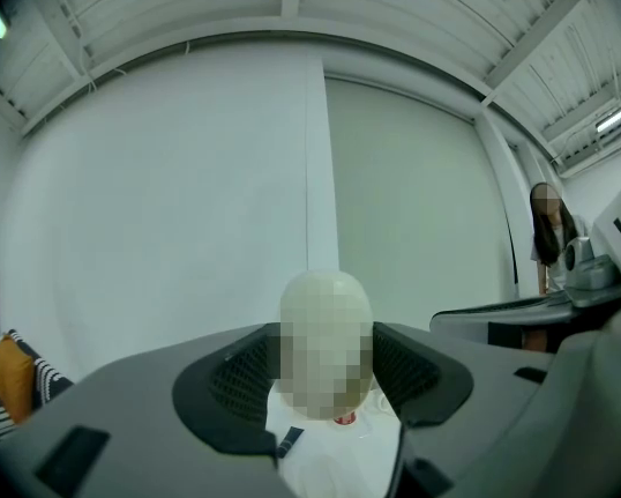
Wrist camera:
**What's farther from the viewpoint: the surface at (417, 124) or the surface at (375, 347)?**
the surface at (417, 124)

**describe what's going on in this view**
a gripper with dark pads is in front of a pale, rounded object that's been pixelated, with a white surface and a few small items below. the room has big white walls and a white beamed ceiling, with an orange cushion and black and white striped fabric at the left. someone with long dark hair is at the right, near some grey and white equipment.

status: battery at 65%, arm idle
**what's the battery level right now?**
the battery is at 65%.

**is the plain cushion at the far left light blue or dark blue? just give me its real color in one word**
orange

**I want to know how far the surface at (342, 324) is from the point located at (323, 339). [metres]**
0.013 meters

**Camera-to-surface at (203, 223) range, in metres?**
0.542 meters

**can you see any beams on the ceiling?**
yes, there are white beams running across the ceiling.

